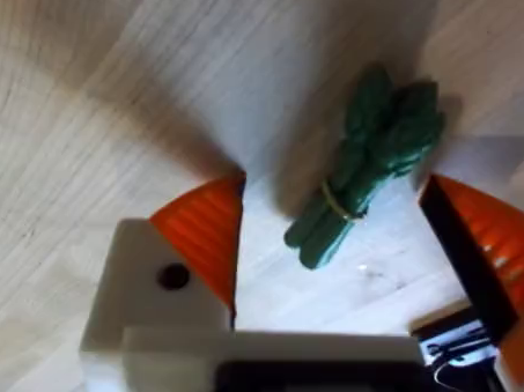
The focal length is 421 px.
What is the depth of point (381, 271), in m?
0.229
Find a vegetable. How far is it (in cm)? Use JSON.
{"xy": [364, 164], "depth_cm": 14.7}
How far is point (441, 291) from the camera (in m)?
0.246
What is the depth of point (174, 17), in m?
0.130
